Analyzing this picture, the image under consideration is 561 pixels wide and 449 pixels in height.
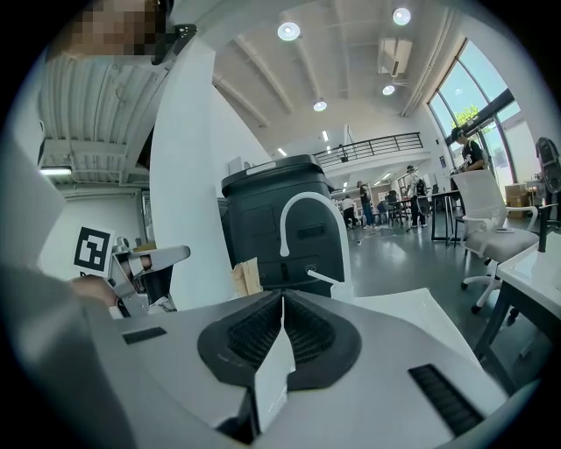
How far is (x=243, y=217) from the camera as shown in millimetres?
602

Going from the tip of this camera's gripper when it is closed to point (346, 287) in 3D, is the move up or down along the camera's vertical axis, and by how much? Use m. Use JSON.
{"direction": "down", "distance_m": 0.093}

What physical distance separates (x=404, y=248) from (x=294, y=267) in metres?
2.378

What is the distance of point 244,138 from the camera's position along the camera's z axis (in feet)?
7.754

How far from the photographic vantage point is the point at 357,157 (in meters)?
4.679

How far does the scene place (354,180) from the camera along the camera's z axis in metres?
5.072

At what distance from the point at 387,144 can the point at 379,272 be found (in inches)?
213.22

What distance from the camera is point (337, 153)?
16.324 feet

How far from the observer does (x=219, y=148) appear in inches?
70.05

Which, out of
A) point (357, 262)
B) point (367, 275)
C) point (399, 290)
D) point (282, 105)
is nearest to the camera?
point (399, 290)

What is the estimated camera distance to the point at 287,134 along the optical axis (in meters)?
5.185

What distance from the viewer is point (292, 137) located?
5177 mm

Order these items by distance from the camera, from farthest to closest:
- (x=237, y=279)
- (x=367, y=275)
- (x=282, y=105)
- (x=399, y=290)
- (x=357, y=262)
(x=282, y=105) > (x=357, y=262) > (x=367, y=275) > (x=399, y=290) > (x=237, y=279)

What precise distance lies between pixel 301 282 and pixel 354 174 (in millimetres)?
5610

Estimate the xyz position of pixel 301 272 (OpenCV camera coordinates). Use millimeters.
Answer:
(80, 209, 567)

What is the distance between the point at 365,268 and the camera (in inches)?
65.18

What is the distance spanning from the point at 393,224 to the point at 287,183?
4188mm

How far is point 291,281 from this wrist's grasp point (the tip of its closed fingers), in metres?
0.515

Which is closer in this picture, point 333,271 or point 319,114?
point 333,271

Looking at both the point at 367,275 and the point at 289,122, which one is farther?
the point at 289,122

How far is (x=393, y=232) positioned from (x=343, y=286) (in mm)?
3482

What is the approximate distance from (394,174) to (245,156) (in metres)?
5.907

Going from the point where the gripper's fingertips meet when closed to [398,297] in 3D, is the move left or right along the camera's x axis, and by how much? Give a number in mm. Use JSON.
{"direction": "right", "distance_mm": 334}

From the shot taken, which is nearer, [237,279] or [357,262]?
[237,279]

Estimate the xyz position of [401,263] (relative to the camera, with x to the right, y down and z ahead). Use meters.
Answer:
(1.637, 0.532, 1.444)

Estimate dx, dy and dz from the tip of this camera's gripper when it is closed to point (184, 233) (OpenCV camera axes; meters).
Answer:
(-0.369, -0.021, 0.327)

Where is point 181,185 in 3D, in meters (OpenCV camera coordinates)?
(-0.402, -0.157, 0.437)
